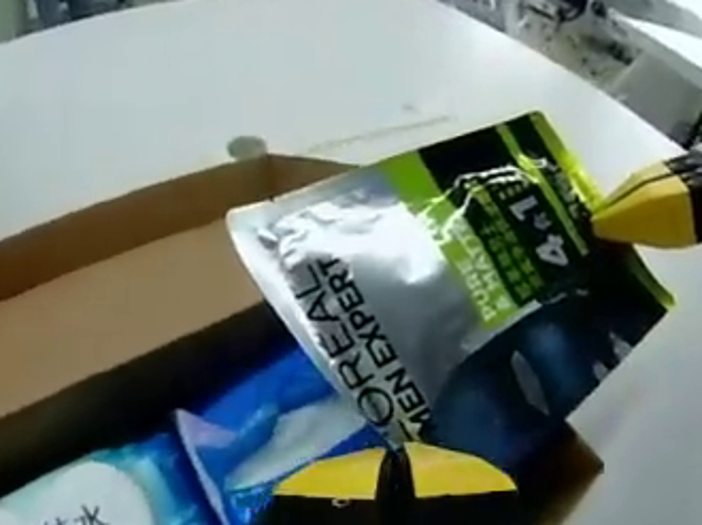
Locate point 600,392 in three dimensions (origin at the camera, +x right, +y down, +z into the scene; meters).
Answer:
(0.182, 0.097, 0.286)

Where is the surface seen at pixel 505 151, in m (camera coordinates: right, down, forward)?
(0.067, -0.048, 0.184)

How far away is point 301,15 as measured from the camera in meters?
0.728

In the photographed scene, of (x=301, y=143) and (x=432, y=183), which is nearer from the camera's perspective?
(x=432, y=183)

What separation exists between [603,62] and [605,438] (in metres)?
4.243

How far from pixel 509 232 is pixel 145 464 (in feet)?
0.593

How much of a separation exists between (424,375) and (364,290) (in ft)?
0.105

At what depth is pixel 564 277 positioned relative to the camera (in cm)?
16.7

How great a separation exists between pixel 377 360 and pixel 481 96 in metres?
0.554

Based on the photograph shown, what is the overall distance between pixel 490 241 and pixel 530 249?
1.9 centimetres

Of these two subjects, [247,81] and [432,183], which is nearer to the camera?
[432,183]

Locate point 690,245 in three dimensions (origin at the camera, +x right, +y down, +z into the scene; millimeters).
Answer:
(138, -6, 147)

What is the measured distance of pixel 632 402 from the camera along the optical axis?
28.1cm

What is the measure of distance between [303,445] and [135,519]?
8.2cm

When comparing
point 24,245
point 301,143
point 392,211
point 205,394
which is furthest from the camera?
point 301,143

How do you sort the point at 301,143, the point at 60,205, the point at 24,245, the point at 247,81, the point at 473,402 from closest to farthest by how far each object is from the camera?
the point at 473,402 < the point at 24,245 < the point at 60,205 < the point at 301,143 < the point at 247,81

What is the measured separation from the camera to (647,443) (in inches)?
10.17

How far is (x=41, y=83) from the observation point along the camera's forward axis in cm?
48.3

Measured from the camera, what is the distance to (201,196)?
31.6cm

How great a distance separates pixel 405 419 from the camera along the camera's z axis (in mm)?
127

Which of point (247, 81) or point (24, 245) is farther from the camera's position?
point (247, 81)

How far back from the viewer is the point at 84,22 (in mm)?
656

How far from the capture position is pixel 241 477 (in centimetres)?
17.4
